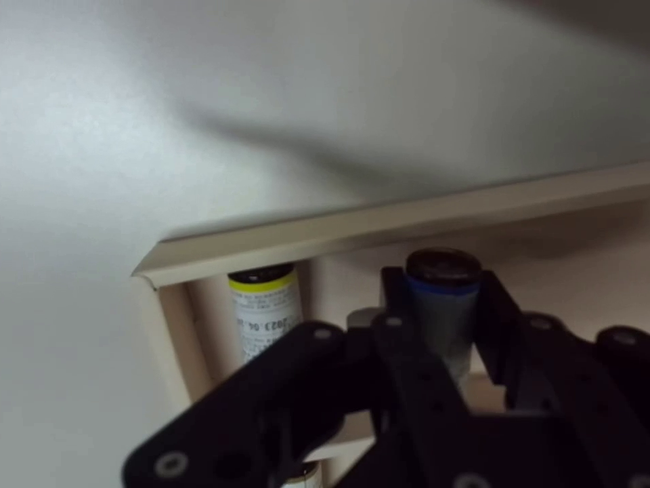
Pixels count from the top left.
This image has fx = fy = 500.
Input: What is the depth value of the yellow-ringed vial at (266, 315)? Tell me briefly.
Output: The depth of the yellow-ringed vial at (266, 315) is 17.4 centimeters.
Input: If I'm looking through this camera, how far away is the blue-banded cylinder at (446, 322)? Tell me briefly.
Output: The estimated depth of the blue-banded cylinder at (446, 322) from the camera is 14.6 centimeters.
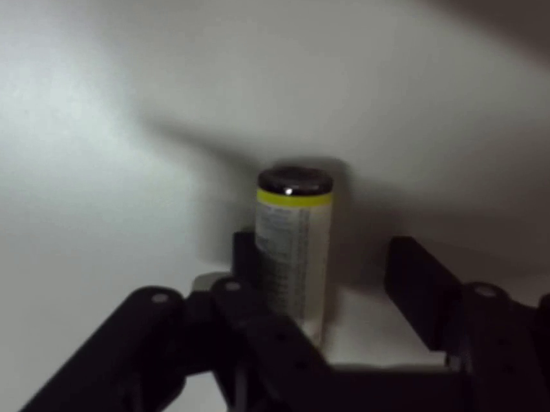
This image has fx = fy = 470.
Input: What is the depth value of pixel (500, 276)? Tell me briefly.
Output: The depth of pixel (500, 276) is 17.8 centimeters.
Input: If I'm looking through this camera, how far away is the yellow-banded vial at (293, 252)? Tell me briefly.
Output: The estimated depth of the yellow-banded vial at (293, 252) from the camera is 14.8 centimeters.
